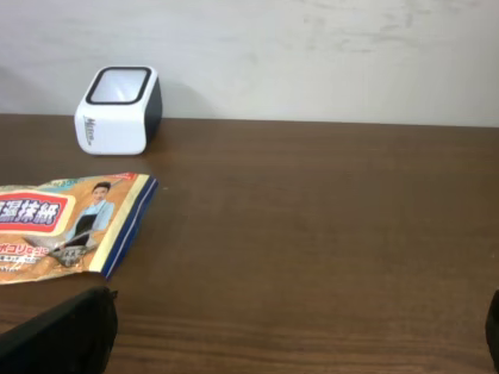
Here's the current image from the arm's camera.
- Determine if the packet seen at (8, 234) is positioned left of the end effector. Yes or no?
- yes
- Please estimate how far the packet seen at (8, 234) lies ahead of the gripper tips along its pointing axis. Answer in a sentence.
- Only counting the approach direction, the packet seen at (8, 234) is forward of the fingertip plane by 0.199 m.
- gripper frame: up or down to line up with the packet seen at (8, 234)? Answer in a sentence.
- To aim directly at the packet seen at (8, 234), the end effector must shift, in its own frame, down.
